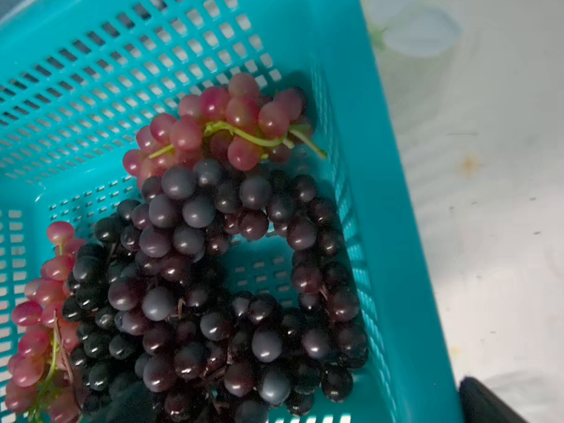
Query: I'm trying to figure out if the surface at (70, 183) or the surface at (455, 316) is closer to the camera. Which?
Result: the surface at (455, 316)
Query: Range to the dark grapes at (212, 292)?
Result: 0.200 meters
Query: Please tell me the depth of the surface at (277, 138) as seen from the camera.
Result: 0.181 meters
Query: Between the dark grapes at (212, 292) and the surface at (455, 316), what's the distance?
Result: 0.148 meters
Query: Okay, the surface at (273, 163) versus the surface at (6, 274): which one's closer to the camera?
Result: the surface at (273, 163)
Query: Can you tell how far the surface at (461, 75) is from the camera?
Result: 0.189 meters
